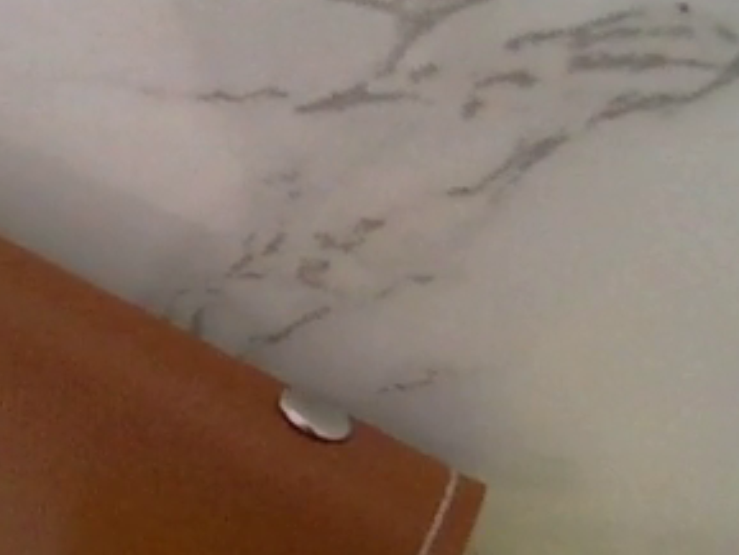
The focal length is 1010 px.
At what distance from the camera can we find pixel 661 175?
0.083m

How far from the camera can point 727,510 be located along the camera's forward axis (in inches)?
3.59

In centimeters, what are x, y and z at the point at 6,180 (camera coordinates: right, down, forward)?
(-3.6, -1.0, 9.7)

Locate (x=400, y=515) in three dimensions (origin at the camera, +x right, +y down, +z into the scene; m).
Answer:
(0.002, 0.018, 0.080)

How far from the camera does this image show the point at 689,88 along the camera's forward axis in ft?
0.264

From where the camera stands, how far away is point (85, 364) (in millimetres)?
82

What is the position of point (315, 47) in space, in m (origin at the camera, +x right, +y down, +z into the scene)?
(-0.005, -0.020, 0.086)

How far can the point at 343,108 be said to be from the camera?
0.087 m

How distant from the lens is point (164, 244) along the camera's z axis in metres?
0.095

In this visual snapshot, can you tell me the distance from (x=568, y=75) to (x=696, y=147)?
1.1cm

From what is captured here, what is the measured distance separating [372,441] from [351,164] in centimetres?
2.4

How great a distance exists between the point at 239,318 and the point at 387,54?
29mm

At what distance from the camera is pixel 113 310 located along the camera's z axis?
0.087 meters

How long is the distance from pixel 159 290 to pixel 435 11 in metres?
0.037

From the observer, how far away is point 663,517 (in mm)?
93

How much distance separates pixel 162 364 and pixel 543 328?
3.3 centimetres

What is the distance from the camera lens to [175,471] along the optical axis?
81 mm
